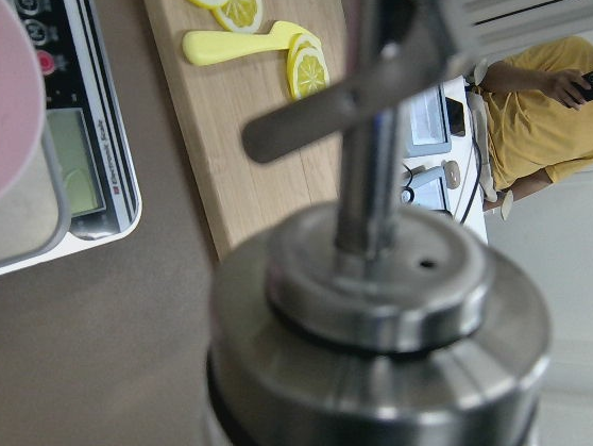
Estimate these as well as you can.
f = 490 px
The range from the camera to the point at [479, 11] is forty-seven centimetres.
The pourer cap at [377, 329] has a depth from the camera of twelve centimetres.
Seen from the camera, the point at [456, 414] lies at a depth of eleven centimetres.
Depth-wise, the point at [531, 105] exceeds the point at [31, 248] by one hundred forty-eight centimetres.
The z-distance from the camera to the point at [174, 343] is thirty-three centimetres.
